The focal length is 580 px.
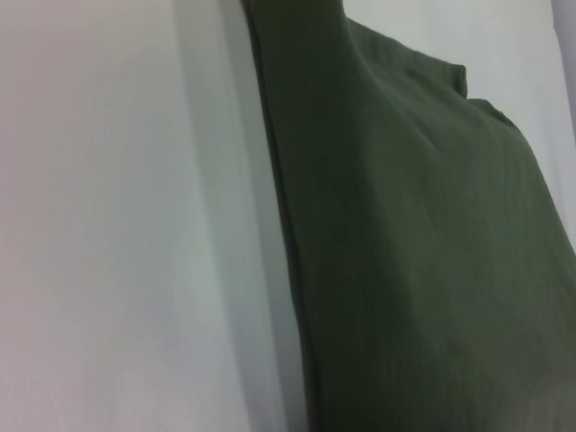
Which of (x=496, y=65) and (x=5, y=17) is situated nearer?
(x=5, y=17)

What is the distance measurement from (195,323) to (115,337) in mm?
27

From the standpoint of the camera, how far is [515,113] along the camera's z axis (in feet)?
1.730

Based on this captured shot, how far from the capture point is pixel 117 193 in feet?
0.487

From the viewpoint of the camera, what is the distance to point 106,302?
0.141m

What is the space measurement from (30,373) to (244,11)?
0.462 feet

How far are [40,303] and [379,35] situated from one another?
0.748ft

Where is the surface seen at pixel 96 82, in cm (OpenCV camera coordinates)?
(-4.9, -3.4, 14.9)

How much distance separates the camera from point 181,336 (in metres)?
0.158

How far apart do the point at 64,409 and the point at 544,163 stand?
57.1cm

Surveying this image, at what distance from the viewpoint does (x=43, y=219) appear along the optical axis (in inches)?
5.15

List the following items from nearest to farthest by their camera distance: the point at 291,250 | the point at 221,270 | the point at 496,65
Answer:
1. the point at 221,270
2. the point at 291,250
3. the point at 496,65

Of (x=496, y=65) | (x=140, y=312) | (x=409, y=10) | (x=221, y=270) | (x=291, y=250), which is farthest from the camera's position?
(x=496, y=65)

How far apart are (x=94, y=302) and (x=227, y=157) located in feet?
0.222

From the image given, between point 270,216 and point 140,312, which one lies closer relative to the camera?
point 140,312

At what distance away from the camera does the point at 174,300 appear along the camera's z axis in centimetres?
15.8

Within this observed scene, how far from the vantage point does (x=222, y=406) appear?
166 mm

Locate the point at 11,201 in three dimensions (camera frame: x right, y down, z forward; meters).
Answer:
(-0.059, -0.003, 0.126)

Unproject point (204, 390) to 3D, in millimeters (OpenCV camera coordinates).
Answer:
(-23, 48, 162)

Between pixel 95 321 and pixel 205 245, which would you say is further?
pixel 205 245

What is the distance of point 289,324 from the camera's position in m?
0.200

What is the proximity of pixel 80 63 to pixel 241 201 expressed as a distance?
0.065 metres

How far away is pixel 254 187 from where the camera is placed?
196mm
